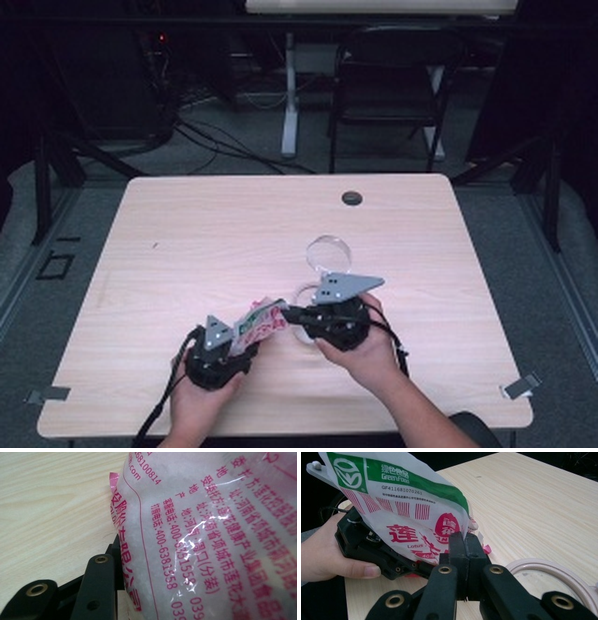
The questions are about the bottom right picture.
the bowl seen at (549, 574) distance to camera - 14.6 cm
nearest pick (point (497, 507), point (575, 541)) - point (575, 541)
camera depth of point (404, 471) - 8.9 cm
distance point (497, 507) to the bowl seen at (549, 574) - 22.9 cm
